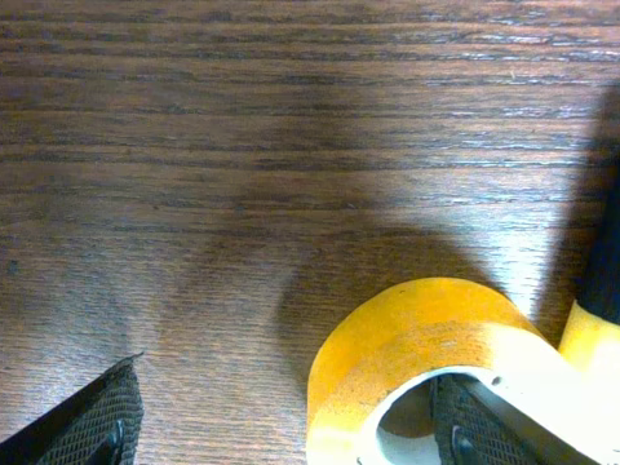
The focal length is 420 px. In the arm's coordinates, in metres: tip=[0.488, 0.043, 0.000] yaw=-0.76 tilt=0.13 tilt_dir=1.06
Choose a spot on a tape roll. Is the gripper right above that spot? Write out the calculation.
Tape roll: at (439, 327)
Where the gripper would land: (288, 365)
Error right in the picture ≈ 0.028 m
Error up in the picture ≈ 0.021 m
Picture right, in the arm's axes = (cos(yaw), sin(yaw)) = (cos(-0.76), sin(-0.76)) = (0.725, -0.689)
Picture up, in the arm's axes = (-sin(yaw), cos(yaw)) = (0.689, 0.725)
Move = error right * picture right + error up * picture up = 0.028 * (0.725, -0.689) + 0.021 * (0.689, 0.725) = (0.035, -0.004) m
Target = tip + move = (0.488, 0.043) + (0.035, -0.004) = (0.523, 0.039) m
Length of the move = sqrt(0.035^2 + (-0.004)^2) = 0.035 m
Lined up (within 0.02 m)? 0.035 >= 0.02, so no
